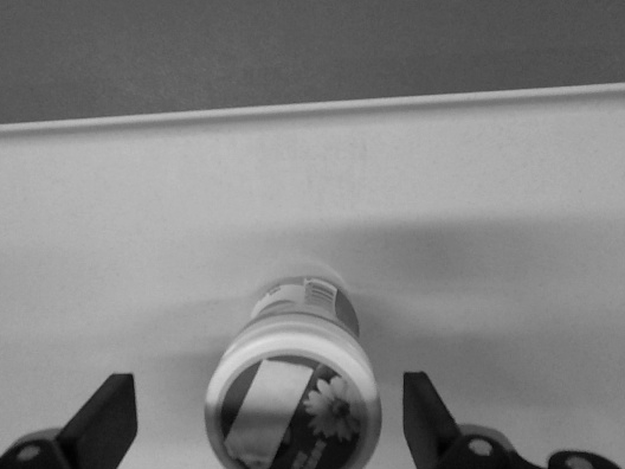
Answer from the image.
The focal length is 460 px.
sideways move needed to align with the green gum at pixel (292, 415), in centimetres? Right 0.8 cm.
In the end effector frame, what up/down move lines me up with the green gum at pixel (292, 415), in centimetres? Down 0.4 cm.
